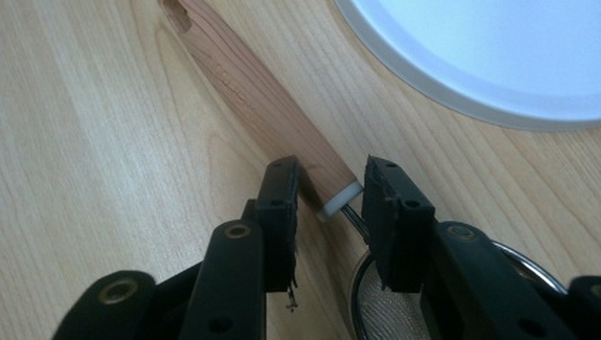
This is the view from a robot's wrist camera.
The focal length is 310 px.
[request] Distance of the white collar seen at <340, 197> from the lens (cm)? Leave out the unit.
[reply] 9.7
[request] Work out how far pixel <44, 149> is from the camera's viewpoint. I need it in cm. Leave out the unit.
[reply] 12.8
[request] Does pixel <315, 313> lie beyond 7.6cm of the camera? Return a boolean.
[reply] true
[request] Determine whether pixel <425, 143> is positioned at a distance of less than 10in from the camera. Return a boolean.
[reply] true
